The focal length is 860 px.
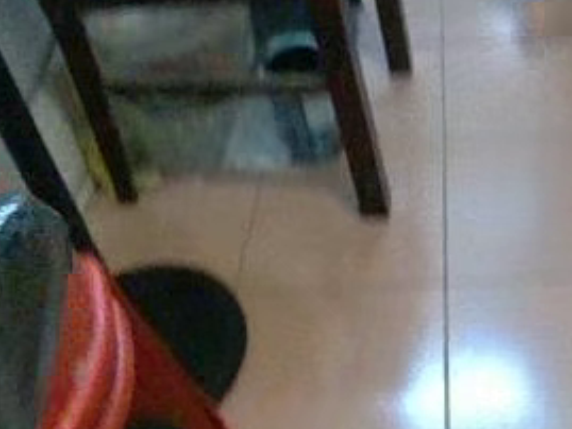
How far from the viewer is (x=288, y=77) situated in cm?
107.7

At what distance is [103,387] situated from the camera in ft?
1.868

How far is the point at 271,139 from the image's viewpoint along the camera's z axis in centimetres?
124.8

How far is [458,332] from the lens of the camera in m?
1.021

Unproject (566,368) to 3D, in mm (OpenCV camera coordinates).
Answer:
(315, 173, 953)

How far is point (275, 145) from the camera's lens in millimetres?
1256

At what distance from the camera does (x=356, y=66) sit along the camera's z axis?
40.52 inches

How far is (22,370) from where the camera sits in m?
0.090

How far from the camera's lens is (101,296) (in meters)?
0.608

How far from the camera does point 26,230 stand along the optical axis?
8.9 cm

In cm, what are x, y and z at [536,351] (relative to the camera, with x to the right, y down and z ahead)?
(28.8, 15.8, 97.6)
